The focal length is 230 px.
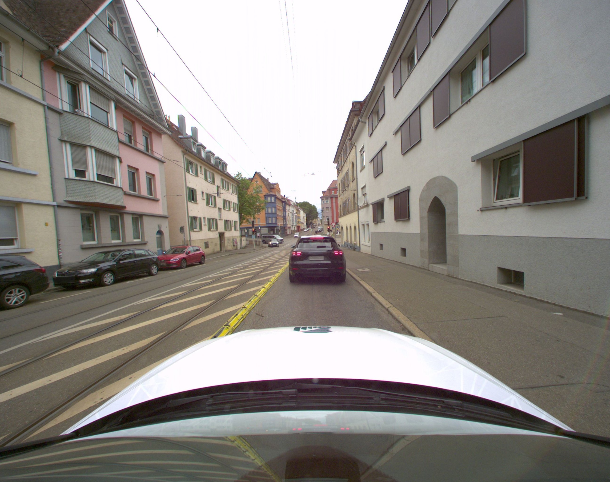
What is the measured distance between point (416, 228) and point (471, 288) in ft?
13.4

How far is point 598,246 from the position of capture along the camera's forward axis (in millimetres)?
3407

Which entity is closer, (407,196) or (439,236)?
(439,236)

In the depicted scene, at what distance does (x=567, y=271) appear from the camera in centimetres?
384

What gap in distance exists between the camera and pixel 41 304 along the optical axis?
6.49 meters

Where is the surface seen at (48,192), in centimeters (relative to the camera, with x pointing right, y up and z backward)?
(-1207, 214, -1058)

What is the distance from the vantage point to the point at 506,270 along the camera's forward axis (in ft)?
17.4

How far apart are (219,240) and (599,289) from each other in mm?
30882

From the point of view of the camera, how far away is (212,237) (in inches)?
1101

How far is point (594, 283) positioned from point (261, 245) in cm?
4422

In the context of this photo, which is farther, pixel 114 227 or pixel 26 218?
pixel 114 227

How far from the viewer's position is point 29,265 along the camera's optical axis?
6567mm

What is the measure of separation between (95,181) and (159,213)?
20.1 feet

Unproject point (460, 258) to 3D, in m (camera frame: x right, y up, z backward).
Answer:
(4.35, -0.54, -6.57)

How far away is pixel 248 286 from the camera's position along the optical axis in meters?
7.49

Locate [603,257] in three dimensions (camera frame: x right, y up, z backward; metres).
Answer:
(4.33, -0.26, -3.36)

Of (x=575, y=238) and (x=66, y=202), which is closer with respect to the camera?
(x=575, y=238)

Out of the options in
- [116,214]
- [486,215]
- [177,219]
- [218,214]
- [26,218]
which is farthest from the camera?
[218,214]

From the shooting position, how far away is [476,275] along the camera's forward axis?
597cm

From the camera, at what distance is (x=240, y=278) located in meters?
9.32

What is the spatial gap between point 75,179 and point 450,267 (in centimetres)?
1748

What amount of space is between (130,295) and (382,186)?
496 inches

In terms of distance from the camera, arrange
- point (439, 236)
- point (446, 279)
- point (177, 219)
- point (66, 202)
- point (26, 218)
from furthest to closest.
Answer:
point (177, 219) > point (66, 202) > point (26, 218) > point (439, 236) > point (446, 279)
